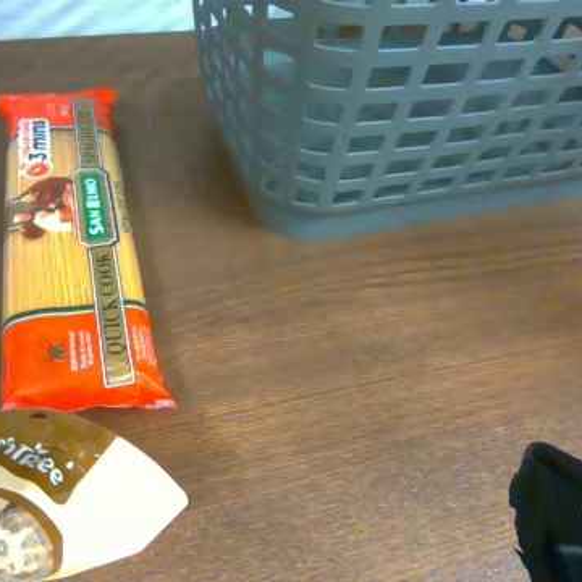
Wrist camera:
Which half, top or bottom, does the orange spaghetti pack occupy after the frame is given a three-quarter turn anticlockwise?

top

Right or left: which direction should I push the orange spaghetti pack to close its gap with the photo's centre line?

right

